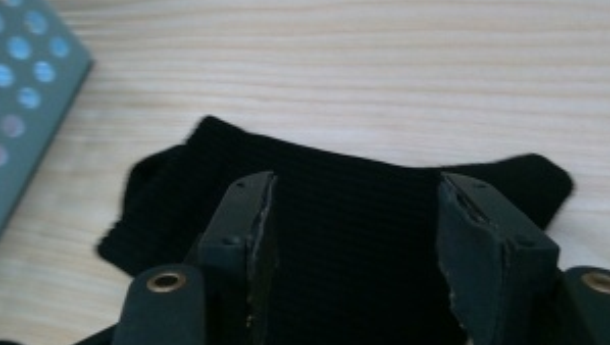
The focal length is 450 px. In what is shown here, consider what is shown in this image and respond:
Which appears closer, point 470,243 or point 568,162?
point 470,243

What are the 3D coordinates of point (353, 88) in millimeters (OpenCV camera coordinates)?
(22, -37, 195)

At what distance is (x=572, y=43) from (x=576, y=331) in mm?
160

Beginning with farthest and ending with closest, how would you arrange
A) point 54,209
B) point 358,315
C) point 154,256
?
point 54,209, point 154,256, point 358,315

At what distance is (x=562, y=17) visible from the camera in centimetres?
18.7

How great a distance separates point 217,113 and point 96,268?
0.274 feet

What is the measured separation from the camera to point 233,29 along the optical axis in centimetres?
23.0

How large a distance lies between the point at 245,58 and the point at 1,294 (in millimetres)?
148

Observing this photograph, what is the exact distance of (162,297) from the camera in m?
0.066

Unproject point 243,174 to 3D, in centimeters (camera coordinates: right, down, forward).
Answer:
(-2.5, 0.1, 18.5)

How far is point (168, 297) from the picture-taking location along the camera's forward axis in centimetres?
6.6

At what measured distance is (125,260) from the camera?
0.175 m

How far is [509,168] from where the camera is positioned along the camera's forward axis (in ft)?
0.515

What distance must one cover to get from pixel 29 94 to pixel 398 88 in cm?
16.6

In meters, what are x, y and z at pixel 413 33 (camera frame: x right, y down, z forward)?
(0.049, -0.063, 0.202)

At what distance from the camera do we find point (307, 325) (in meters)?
0.149

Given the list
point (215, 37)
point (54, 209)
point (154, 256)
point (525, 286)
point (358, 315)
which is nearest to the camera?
point (525, 286)

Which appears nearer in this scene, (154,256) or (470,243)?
(470,243)

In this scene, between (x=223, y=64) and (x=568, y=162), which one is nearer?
(x=568, y=162)

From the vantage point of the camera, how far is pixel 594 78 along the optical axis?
0.171 meters

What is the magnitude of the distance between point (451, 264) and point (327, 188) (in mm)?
85

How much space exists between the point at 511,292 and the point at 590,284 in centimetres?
1.1

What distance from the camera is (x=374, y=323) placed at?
0.137m
